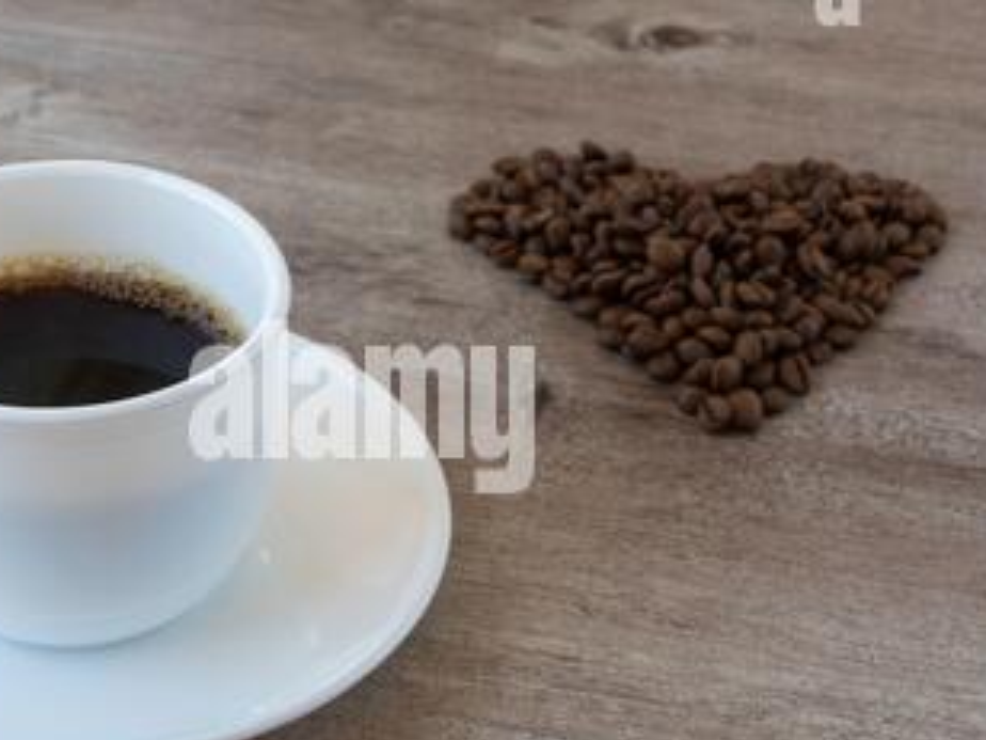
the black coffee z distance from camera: 52.8 centimeters
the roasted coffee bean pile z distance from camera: 62.9 centimeters
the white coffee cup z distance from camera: 48.2 centimeters
